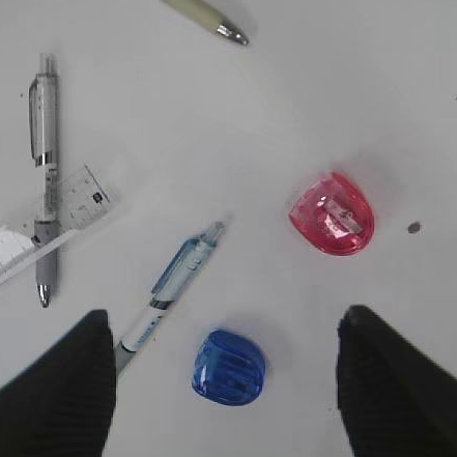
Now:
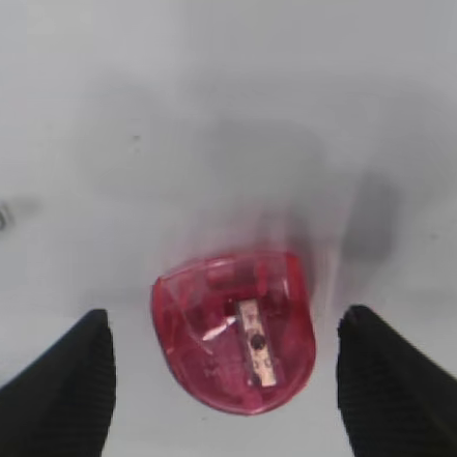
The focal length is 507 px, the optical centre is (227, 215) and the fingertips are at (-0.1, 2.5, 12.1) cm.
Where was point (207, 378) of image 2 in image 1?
[327, 238]
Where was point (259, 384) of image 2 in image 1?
[349, 233]
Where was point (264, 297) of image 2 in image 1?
[346, 188]
